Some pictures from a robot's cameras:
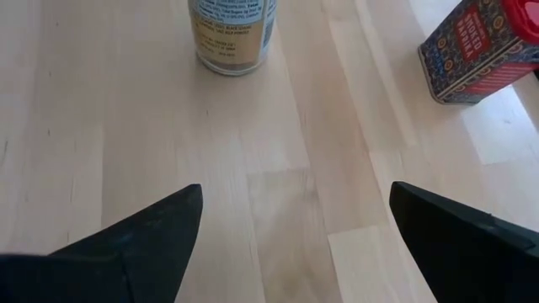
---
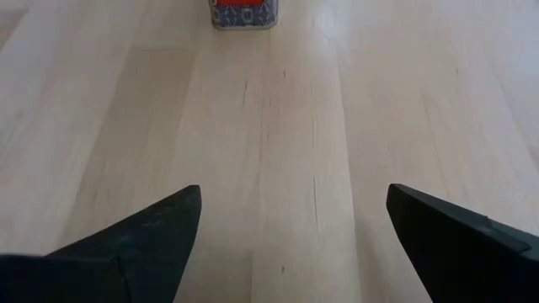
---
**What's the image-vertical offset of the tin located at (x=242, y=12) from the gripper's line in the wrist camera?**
8.0 cm up

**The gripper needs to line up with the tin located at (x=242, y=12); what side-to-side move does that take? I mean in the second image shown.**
2.9 cm left

